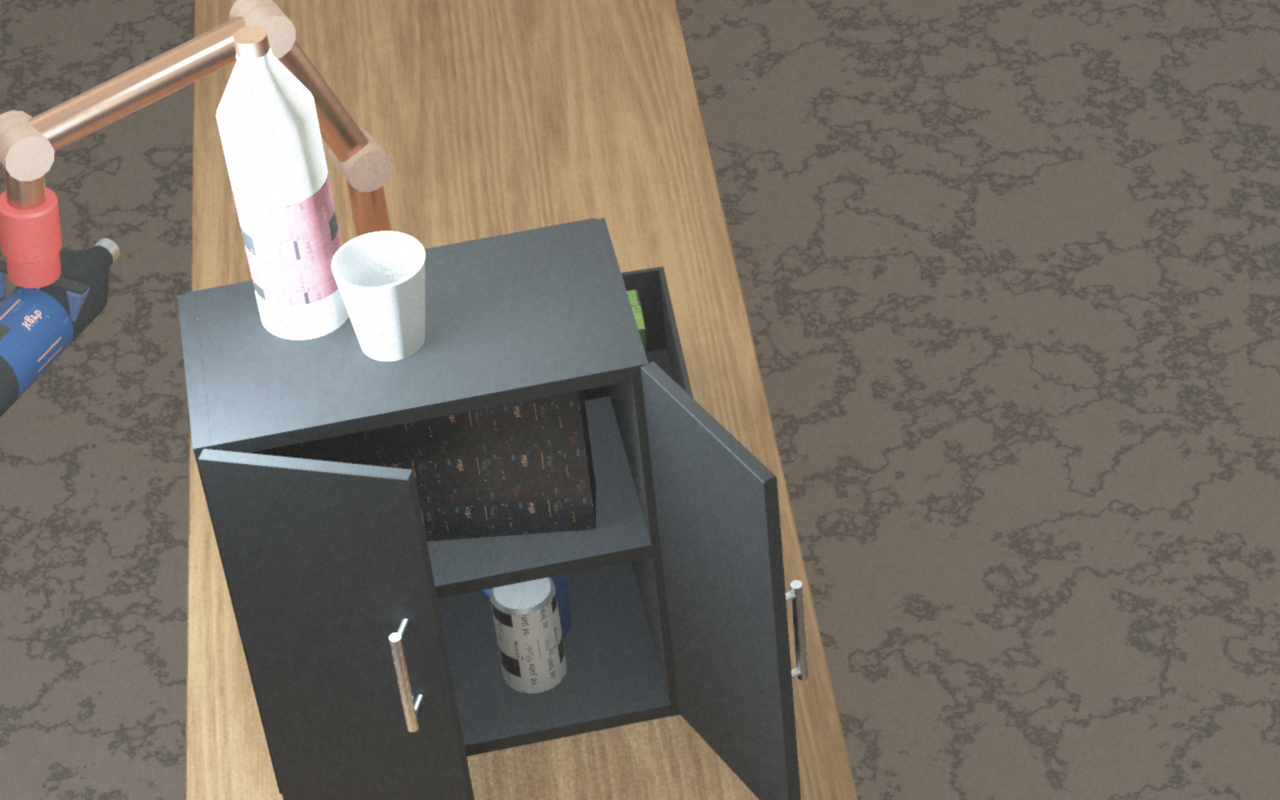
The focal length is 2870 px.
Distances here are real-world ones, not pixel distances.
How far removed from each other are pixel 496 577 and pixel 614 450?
0.203 m

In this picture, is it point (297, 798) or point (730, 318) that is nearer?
point (297, 798)

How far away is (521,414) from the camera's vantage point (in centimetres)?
268.9

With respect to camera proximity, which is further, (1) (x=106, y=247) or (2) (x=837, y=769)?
(1) (x=106, y=247)

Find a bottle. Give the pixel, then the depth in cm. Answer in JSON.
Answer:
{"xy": [48, 319], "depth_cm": 321.8}

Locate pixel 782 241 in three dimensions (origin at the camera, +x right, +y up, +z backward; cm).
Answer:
(22.8, 25.3, -458.8)

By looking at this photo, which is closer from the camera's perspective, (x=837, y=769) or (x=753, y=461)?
(x=753, y=461)

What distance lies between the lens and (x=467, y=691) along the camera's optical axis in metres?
2.947

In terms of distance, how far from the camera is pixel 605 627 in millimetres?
3000

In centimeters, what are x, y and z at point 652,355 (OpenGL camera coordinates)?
(1.5, 5.2, -335.3)

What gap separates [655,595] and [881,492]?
1.336 meters

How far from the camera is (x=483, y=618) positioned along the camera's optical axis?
302.6 centimetres

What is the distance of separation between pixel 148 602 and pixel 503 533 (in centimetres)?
141.9

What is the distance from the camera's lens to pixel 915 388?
428.8 centimetres

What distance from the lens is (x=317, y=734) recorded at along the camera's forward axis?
2.790 m

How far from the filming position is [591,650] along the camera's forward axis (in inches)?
117.19

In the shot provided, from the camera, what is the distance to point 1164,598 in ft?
12.830

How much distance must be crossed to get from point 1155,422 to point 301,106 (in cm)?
196.3
